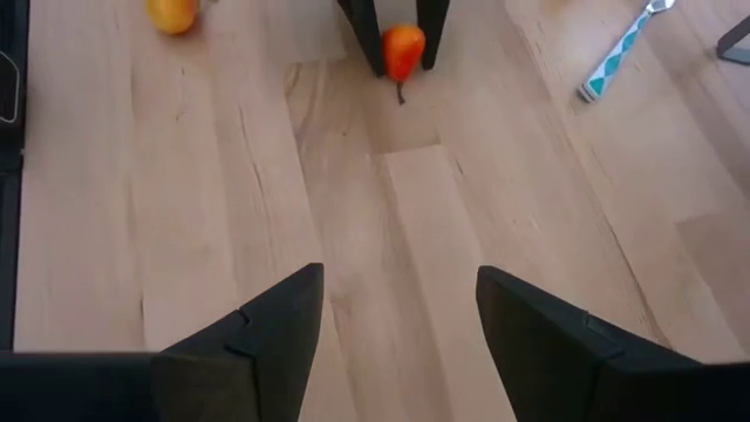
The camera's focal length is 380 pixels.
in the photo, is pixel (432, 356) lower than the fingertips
Yes.
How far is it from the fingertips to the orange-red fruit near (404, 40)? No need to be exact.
18 centimeters.
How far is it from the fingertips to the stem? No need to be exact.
18 centimeters.
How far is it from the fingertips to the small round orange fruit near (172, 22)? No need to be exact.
23 centimeters.
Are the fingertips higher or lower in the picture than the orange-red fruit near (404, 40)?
The fingertips are lower in the picture.
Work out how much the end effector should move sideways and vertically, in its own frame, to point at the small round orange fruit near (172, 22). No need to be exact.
Left: 14 centimeters; up: 8 centimeters.
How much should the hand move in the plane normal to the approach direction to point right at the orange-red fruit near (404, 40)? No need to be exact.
Right: 1 centimeter; up: 7 centimeters.
